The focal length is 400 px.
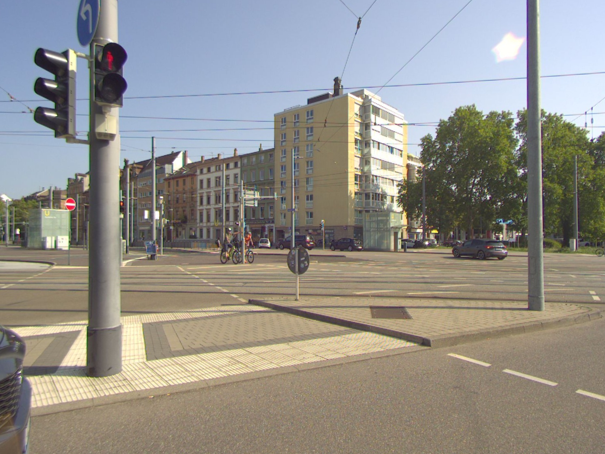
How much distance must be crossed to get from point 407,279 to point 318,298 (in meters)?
5.92

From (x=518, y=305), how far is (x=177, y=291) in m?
7.60

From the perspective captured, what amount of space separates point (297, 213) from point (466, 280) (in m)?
54.9

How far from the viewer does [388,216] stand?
44.9m

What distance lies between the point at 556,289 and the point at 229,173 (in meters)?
72.6

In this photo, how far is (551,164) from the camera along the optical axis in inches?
2173

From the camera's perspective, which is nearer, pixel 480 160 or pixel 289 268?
pixel 289 268

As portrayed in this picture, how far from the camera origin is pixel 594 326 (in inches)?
269

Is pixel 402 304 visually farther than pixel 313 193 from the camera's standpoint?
No

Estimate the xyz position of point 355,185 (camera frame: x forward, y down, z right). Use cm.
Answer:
(6420, -639, 837)

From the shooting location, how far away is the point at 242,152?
251ft

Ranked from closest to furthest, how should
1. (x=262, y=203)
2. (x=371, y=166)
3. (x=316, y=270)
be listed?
(x=316, y=270)
(x=371, y=166)
(x=262, y=203)

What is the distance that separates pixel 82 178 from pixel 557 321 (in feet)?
23.9

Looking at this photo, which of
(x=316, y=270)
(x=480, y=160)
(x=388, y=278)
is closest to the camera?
(x=388, y=278)

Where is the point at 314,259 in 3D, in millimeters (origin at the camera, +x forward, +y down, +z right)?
(24025, 1878, 731)

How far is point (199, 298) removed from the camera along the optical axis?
29.9ft

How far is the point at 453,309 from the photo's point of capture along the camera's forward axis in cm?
722

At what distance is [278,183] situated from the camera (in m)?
70.9

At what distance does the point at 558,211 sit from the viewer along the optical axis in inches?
2542

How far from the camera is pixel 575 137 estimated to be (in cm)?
6568

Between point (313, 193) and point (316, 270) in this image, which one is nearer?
point (316, 270)

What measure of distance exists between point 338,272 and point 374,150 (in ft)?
175

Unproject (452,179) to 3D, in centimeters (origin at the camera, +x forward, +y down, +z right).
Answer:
(5714, -634, 2093)
